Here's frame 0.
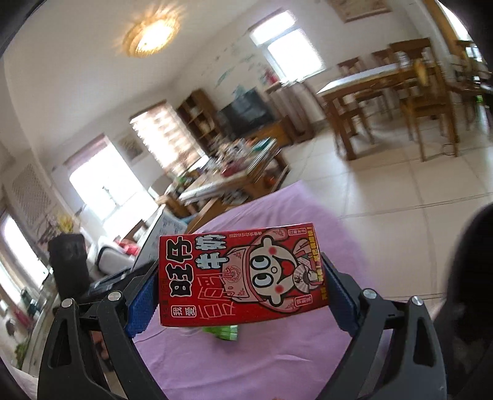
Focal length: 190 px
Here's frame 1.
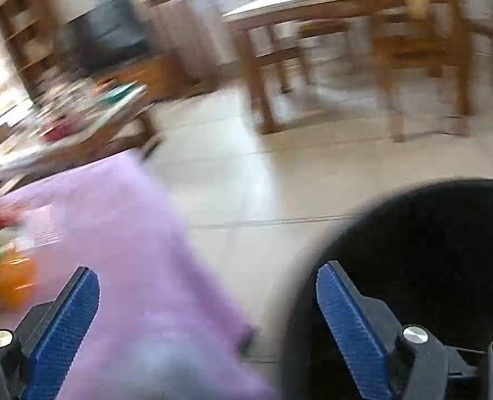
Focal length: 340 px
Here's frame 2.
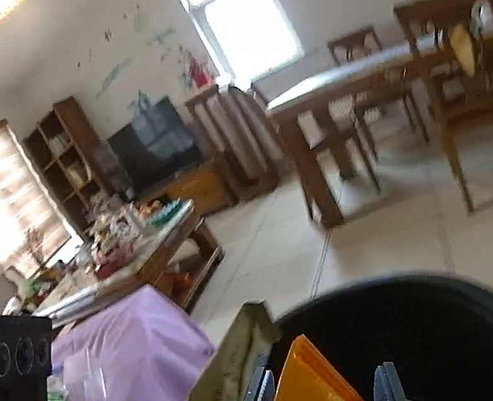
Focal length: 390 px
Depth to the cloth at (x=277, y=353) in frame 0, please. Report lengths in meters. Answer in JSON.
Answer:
{"answer_m": 0.16}
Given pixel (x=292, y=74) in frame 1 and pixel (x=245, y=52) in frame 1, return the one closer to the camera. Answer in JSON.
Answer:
{"answer": "pixel (x=245, y=52) in frame 1"}
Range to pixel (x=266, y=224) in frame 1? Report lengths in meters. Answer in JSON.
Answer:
{"answer_m": 1.41}
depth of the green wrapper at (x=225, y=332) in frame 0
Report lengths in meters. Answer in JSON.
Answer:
{"answer_m": 0.23}
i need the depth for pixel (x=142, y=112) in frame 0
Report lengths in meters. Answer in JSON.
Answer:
{"answer_m": 3.36}
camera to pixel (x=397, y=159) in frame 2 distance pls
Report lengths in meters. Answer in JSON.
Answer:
{"answer_m": 2.62}
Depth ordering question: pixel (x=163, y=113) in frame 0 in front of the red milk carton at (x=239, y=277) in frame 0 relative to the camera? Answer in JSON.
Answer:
{"answer": false}
